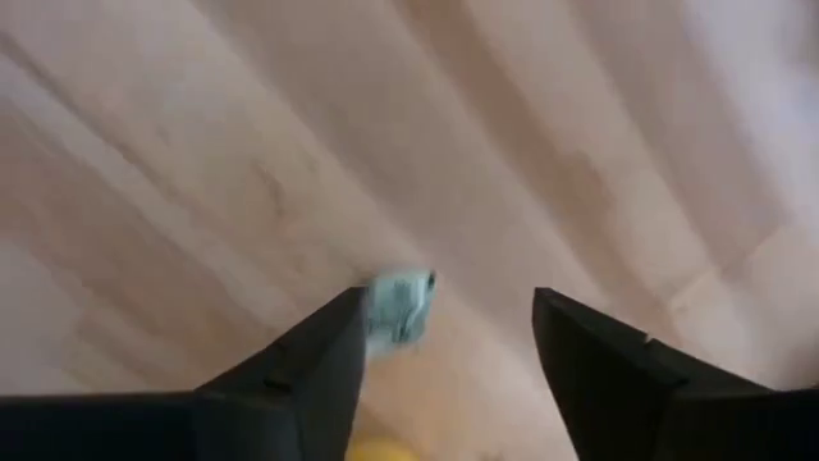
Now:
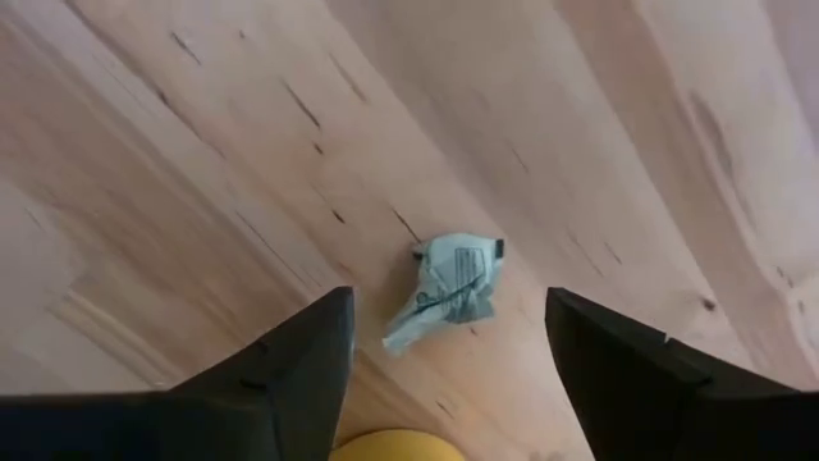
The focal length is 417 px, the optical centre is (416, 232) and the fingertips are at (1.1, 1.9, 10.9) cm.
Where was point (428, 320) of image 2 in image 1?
[375, 343]
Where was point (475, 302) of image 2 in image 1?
[411, 327]
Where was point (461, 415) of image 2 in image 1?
[413, 423]
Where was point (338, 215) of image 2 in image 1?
[297, 260]
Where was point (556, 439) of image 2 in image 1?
[494, 441]
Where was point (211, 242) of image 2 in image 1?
[192, 288]
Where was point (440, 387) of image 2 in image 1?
[393, 400]
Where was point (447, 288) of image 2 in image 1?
[389, 315]
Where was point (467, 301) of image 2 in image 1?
[405, 326]
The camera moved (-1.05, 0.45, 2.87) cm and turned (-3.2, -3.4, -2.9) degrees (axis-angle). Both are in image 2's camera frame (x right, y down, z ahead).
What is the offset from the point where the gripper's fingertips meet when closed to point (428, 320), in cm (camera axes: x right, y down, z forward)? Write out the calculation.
In image 1: (375, 343)
Lens distortion: small
With the camera's turn undone = (375, 343) rotated by (3.2, 3.4, 2.9) degrees = (395, 316)
Disparity in x = 395 - 428 = -33 px
Pixels from centre = 395 - 416 = -21 px
Depth = (focal length · move right - pixels from centre · move ahead) / disparity = (417 · (-1.05) - (-21) · 2.87) / (-33) = (-437.85 - (-60.27)) / (-33) = -377.58 / (-33) = 11.4 cm
Right of the camera = (x - centre x) · depth / focal length = (428 - 416) · 11.4 / 417 = 0.3 cm
Down from the camera = (y - centre y) · depth / focal length = (320 - 232) · 11.4 / 417 = 2.4 cm
From the fingertips = (right, down, depth) - fingertips = (0.3, 2.4, 11.4) - (1.1, 1.9, 10.9) = (-0.8, 0.5, 0.5) cm
Between the fingers? yes
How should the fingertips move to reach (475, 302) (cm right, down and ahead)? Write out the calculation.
In image 1: (411, 327)
Lens distortion: small
With the camera's turn undone = (411, 327) rotated by (3.2, 3.4, 2.9) degrees = (432, 303)
Disparity in x = 432 - 475 = -43 px
Pixels from centre = 432 - 416 = 16 px
Depth = (focal length · move right - pixels from centre · move ahead) / disparity = (417 · (-1.05) - 16 · 2.87) / (-43) = (-437.85 - 45.92) / (-43) = -483.77 / (-43) = 11.3 cm
Right of the camera = (x - centre x) · depth / focal length = (475 - 416) · 11.3 / 417 = 1.6 cm
Down from the camera = (y - centre y) · depth / focal length = (302 - 232) · 11.3 / 417 = 1.9 cm
From the fingertips = (right, down, depth) - fingertips = (1.6, 1.9, 11.3) - (1.1, 1.9, 10.9) = (0.5, 0.0, 0.4) cm
Between the fingers? yes
